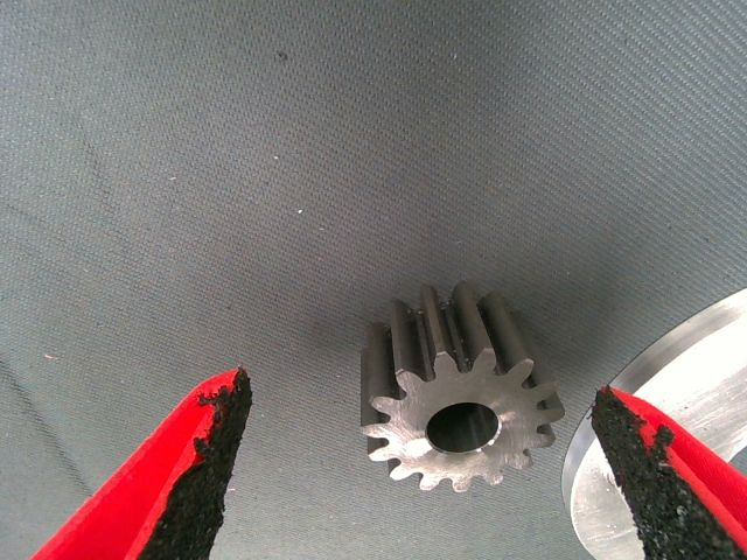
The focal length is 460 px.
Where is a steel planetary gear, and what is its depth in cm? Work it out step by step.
Pixel: (458, 417)
Edge pixels: (395, 301), (497, 483)
Size in the image = sqrt((497 - 395)^2 + (483 - 301)^2) = 209 px
Real size ≈ 4.7 cm
Distance = focal length * real size / size in the image = 460 * 4.7 / 209 = 10.3 cm
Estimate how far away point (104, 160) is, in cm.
8.7
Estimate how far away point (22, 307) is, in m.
0.102
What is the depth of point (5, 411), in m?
0.118
